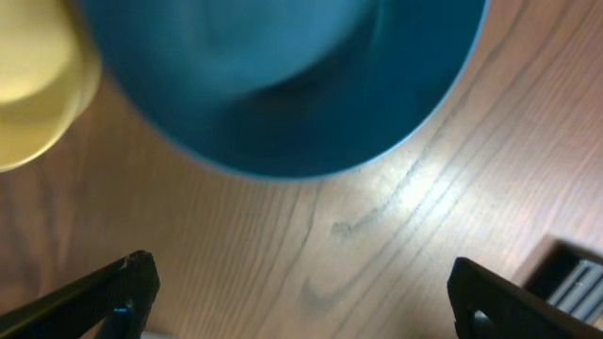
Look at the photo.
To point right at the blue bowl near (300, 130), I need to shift 0.0 centimeters right and 1.3 centimeters up.
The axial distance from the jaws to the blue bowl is 11.3 centimeters.
